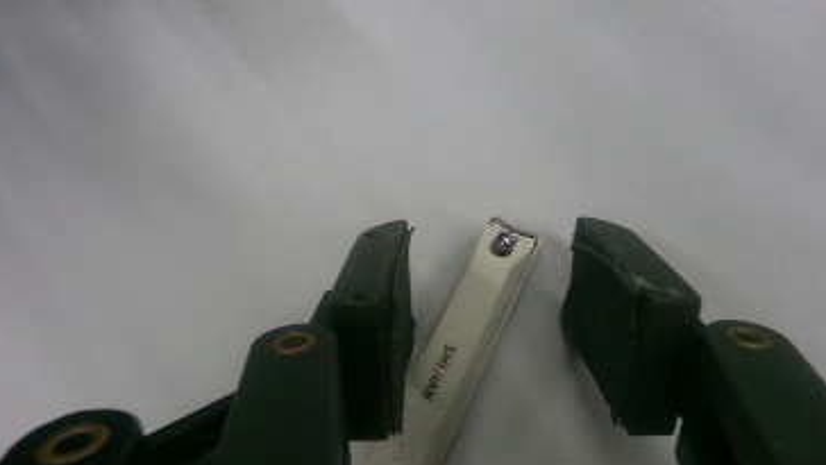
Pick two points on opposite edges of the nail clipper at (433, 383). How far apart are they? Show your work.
Physical size ≈ 1.3 cm
Opposite edges: (408, 371), (470, 401)
Apparent size = √((470 - 408)² + (401 - 371)²) = 69 px
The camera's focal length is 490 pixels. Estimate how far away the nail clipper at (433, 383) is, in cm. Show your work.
Depth = focal length × physical size / apparent size = 490 × 1.3 / 69 = 9.2 cm
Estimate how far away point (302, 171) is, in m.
0.121
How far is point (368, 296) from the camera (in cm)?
7.3
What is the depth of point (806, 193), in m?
0.107
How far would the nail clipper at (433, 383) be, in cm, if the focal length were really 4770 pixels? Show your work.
Depth = focal length × physical size / apparent size = 4770 × 1.3 / 69 = 89.9 cm
